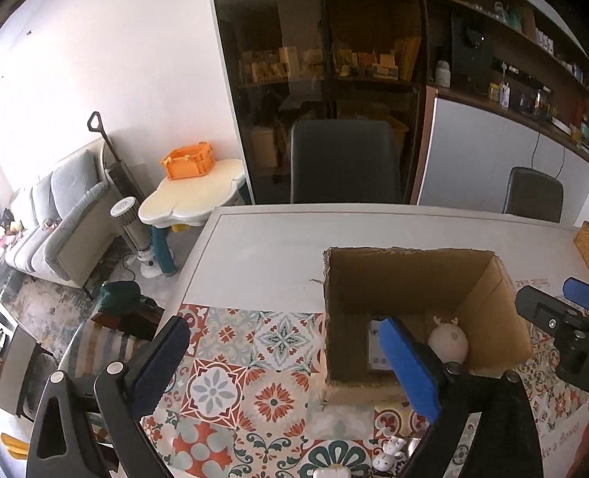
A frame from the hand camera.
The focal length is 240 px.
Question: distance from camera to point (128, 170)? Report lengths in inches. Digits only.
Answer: 55.6

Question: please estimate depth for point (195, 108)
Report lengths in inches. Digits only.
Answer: 49.1

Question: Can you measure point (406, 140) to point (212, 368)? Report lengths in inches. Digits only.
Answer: 47.4

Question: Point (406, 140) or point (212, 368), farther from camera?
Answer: point (406, 140)

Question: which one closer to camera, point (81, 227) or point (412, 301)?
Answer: point (412, 301)

